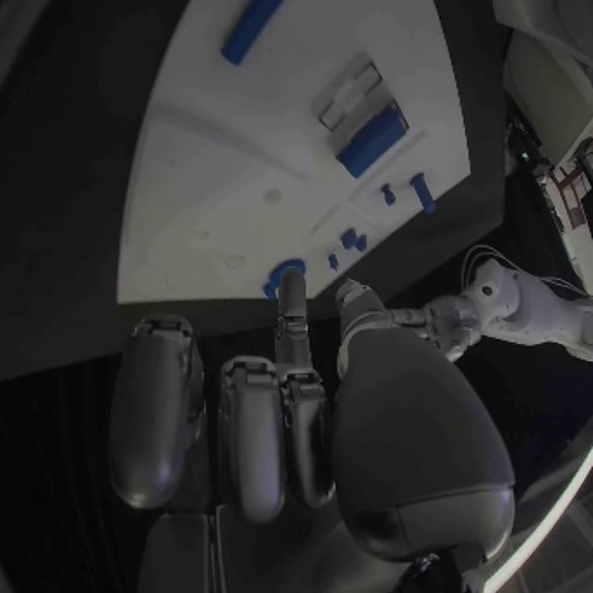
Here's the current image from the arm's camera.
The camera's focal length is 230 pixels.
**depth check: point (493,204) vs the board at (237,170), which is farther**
point (493,204)

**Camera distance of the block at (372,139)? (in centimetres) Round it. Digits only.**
19

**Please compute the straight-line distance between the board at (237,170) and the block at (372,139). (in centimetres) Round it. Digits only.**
12

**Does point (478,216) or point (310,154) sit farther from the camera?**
point (478,216)

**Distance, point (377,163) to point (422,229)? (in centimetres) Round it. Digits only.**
24

